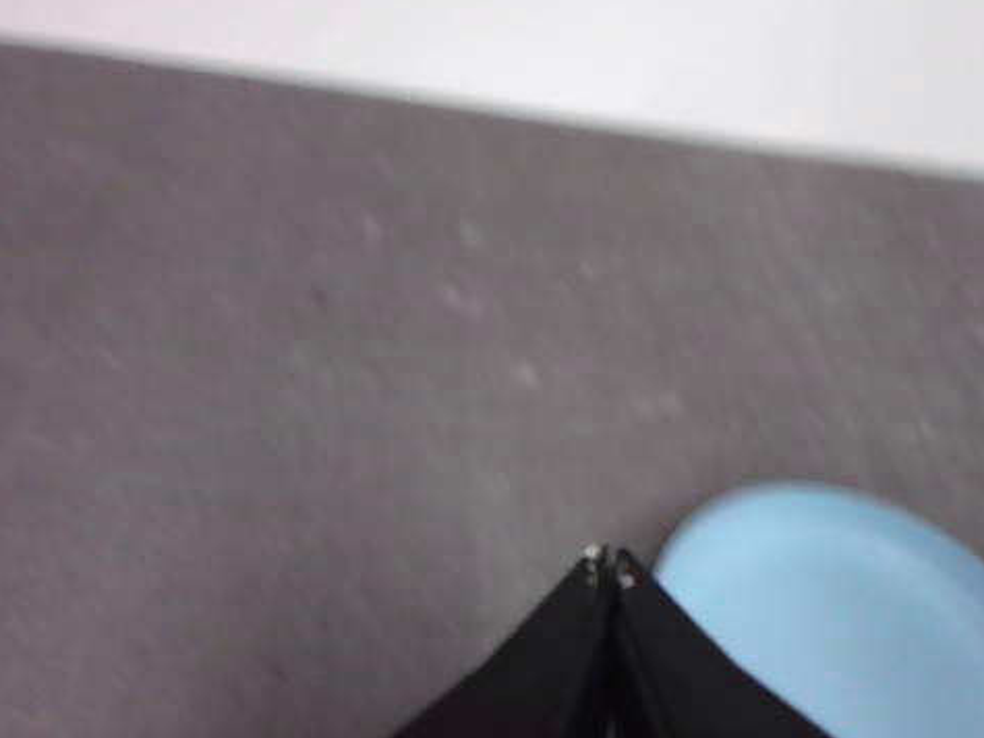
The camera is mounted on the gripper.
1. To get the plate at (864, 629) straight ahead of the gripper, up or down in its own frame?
down
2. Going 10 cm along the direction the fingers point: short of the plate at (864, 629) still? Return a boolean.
true
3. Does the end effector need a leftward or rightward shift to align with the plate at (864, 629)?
right
